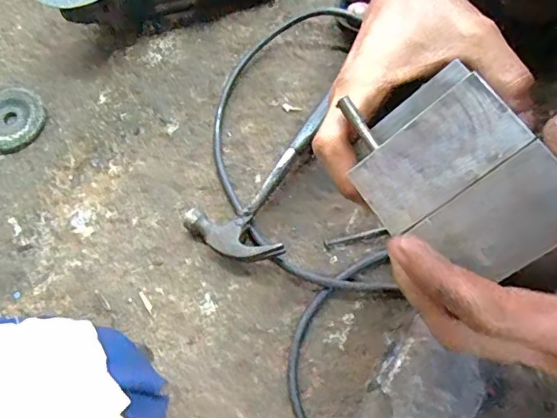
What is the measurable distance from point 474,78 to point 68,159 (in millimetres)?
459

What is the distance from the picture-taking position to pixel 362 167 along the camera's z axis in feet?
0.799

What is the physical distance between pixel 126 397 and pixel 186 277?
0.155 meters

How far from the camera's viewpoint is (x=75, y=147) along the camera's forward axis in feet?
1.822

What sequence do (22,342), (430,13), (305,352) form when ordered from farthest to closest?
(305,352) → (22,342) → (430,13)

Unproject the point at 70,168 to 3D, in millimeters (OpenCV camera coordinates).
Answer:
(-233, -45, 548)

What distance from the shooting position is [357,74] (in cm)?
27.5

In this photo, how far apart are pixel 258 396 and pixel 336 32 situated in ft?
1.368

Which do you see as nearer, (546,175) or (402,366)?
(546,175)

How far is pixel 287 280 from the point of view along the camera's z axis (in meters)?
0.510

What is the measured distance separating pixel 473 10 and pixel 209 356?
360mm

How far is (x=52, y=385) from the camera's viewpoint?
1.198 feet

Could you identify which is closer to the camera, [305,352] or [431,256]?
[431,256]

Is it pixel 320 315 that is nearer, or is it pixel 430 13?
pixel 430 13

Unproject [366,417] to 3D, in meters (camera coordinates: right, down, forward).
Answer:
(0.065, 0.156, 0.405)

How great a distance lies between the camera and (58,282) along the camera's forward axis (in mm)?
497

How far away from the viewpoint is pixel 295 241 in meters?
0.517

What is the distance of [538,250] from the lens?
8.43 inches

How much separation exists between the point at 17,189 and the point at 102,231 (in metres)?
0.109

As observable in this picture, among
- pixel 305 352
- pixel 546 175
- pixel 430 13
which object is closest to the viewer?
pixel 546 175

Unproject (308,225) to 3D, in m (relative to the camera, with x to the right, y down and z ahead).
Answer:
(0.030, 0.016, 0.523)

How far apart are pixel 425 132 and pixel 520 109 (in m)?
0.066

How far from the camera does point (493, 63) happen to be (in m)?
0.259
